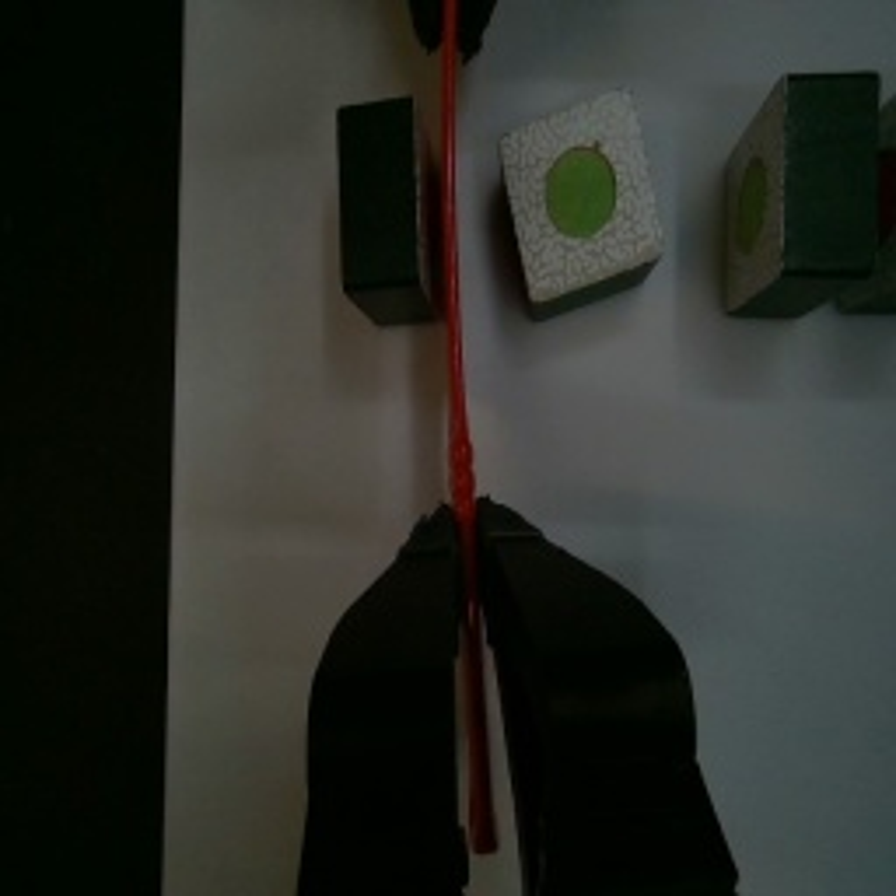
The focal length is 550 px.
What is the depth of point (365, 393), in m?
0.144
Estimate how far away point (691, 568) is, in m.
0.136
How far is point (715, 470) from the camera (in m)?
0.135
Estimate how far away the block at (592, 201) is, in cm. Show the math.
Actual size ≈ 3.0 cm
Edge pixels: (511, 218), (652, 190)
Apparent size = √((652 - 511)² + (218 - 190)²) = 144 px
Depth = focal length · actual size / apparent size = 550 · 3.0 / 144 = 11.5 cm
